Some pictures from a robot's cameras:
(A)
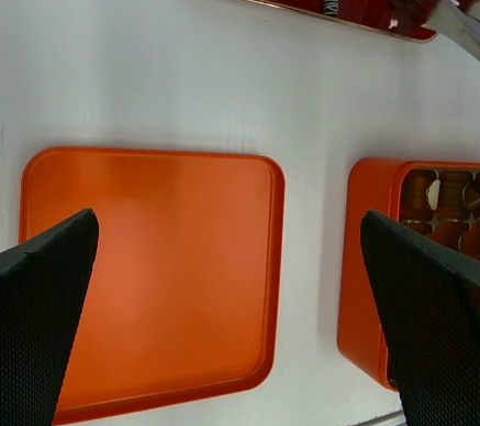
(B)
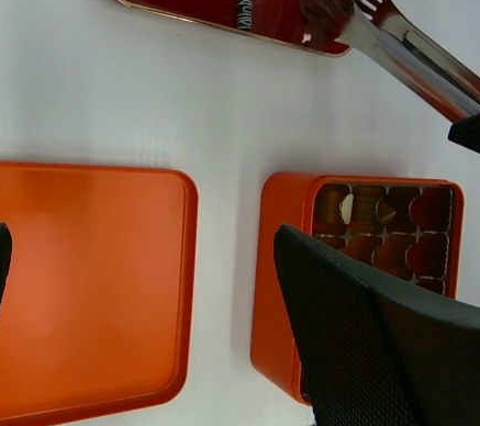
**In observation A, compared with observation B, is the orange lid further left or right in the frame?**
right

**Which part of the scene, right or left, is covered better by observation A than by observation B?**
left

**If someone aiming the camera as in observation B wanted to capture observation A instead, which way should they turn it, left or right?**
left

